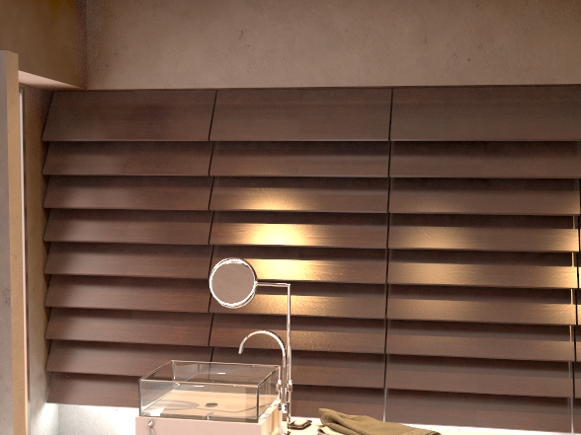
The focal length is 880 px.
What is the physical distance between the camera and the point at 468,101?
4660mm

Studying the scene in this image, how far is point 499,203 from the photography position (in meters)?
4.55

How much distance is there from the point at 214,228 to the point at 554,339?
75.6 inches

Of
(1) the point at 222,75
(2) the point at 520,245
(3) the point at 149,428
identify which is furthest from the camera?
(1) the point at 222,75

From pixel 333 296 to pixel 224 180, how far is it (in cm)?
89

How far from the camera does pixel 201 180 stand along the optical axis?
492 cm

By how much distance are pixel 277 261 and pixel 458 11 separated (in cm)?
163

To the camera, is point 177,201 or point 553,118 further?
point 177,201

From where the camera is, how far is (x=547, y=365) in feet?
15.0

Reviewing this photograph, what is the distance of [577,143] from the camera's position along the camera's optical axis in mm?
4542

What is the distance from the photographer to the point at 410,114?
15.3 feet

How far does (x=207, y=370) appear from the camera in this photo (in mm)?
3167

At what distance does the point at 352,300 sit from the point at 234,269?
5.51 ft

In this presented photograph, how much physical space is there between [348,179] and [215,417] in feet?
7.23

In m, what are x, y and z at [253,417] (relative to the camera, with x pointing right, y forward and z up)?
(-0.12, 2.80, -0.65)

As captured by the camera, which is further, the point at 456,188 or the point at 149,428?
the point at 456,188

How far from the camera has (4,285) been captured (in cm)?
368

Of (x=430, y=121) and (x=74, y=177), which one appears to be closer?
(x=430, y=121)

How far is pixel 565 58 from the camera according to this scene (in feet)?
14.8

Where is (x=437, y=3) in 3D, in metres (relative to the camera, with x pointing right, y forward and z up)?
(0.77, 4.64, 1.12)

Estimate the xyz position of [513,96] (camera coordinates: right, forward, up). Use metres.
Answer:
(1.17, 4.63, 0.63)

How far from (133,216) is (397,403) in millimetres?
1812

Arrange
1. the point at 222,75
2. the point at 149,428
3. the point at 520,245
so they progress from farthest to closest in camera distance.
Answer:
the point at 222,75, the point at 520,245, the point at 149,428
